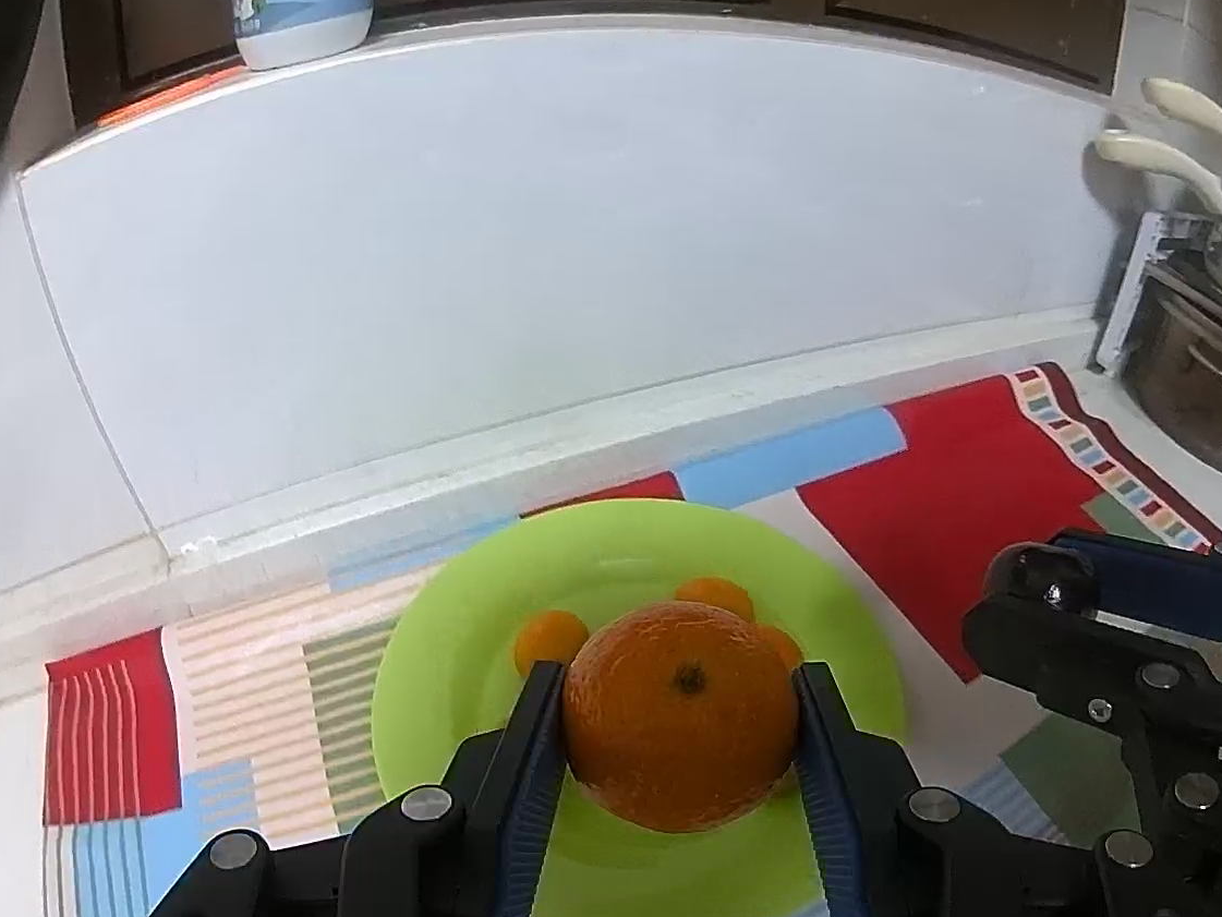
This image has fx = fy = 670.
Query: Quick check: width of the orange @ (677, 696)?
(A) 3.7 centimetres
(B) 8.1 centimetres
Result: A
